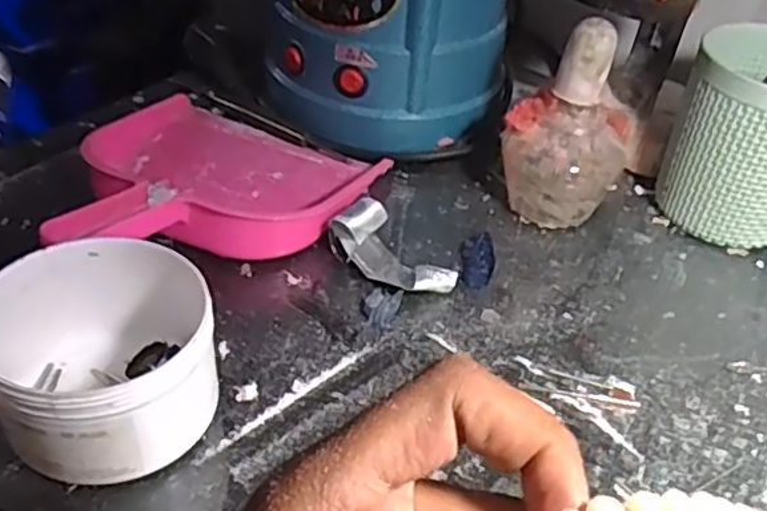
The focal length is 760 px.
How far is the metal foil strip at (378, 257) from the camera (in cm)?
42.1
